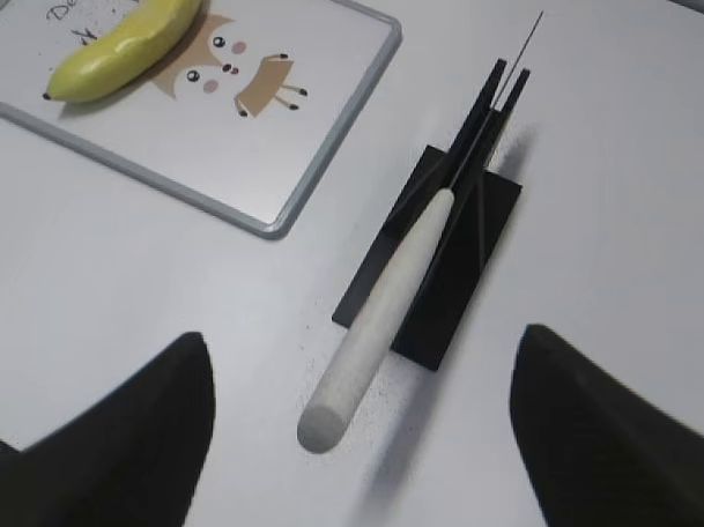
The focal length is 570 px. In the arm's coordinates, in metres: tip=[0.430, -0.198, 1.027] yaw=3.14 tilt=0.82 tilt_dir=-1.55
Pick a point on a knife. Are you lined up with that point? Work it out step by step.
Knife: at (386, 303)
Spot straight below the gripper: (369, 453)
Offset right in the picture ≈ 0.008 m
Offset up in the picture ≈ 0.049 m
Picture right, in the arm's axes = (cos(yaw), sin(yaw)) = (cos(3.14), sin(3.14)) = (-1.000, 0.002)
Picture up, in the arm's axes = (-sin(yaw), cos(yaw)) = (-0.002, -1.000)
Move = offset right × picture right + offset up × picture up = 0.008 × (-1.000, 0.002) + 0.049 × (-0.002, -1.000) = (-0.008, -0.049) m
Target = tip + move = (0.430, -0.198) + (-0.008, -0.049) = (0.422, -0.247) m
Distance to move = √((-0.008)² + (-0.049)²) = 0.050 m
Lined up (within 0.02 m)? 0.050 ≥ 0.02, so no
